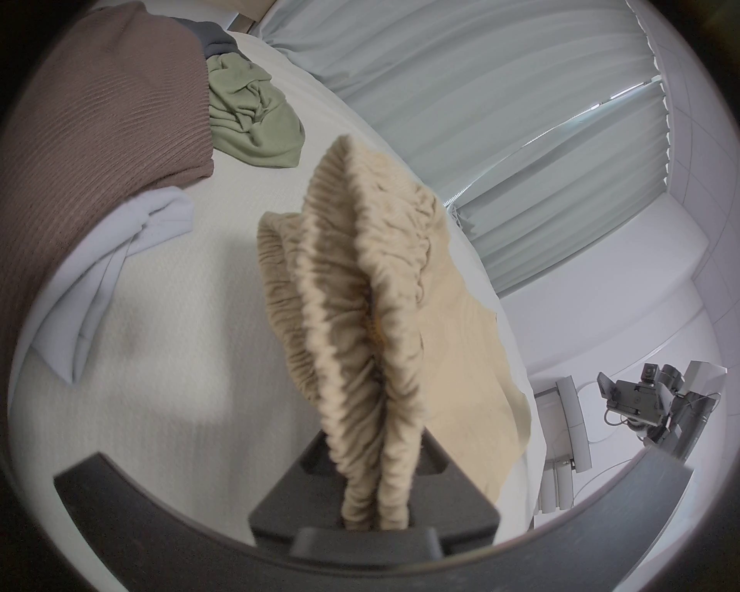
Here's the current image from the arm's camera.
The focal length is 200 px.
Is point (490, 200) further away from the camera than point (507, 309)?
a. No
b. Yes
a.
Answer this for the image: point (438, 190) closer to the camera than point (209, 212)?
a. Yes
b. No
b.
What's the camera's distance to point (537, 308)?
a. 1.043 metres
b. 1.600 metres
b.
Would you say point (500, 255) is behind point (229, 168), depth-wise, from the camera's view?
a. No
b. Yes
b.
